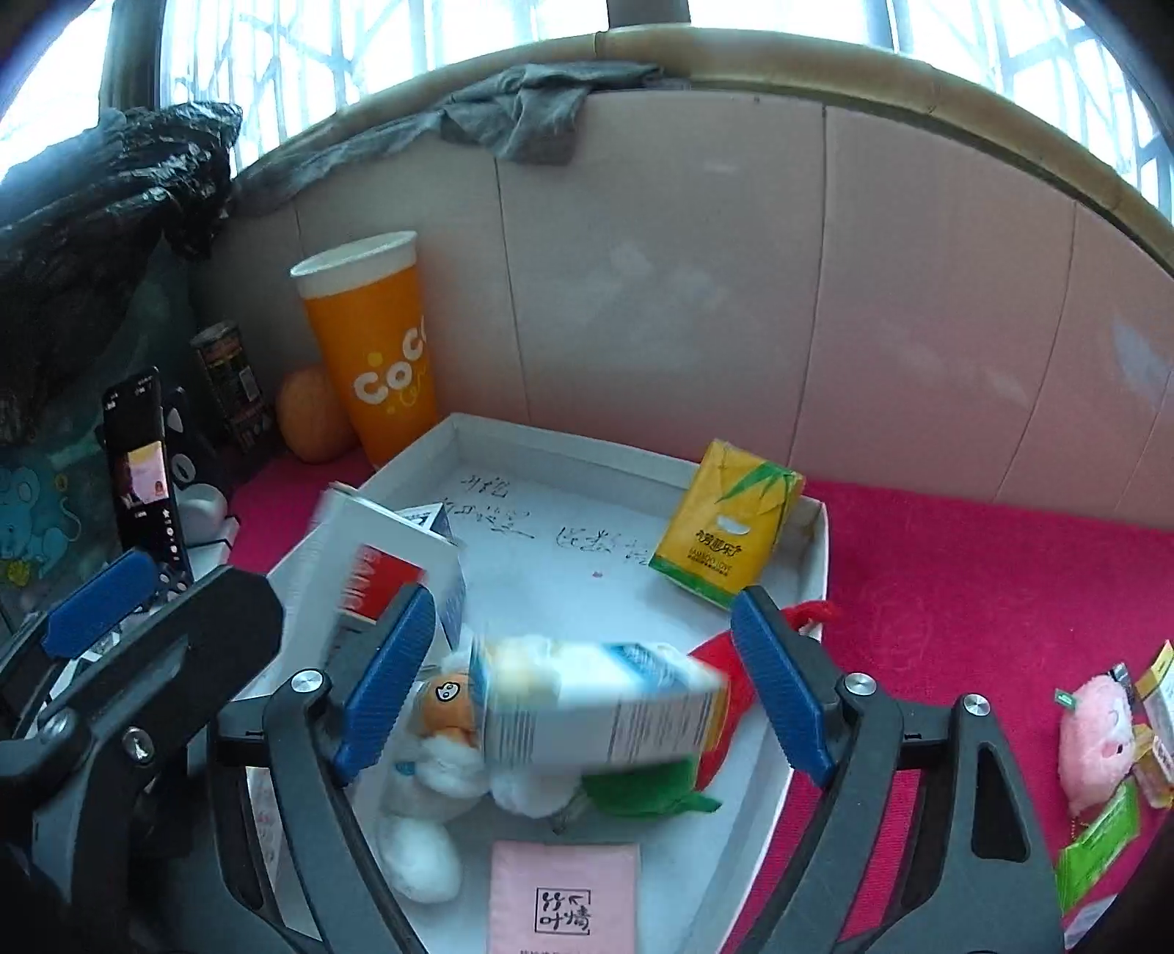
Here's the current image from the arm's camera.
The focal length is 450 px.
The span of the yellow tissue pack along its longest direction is 7.2 cm.
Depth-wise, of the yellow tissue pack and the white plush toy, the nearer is the white plush toy.
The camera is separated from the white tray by 27.6 cm.
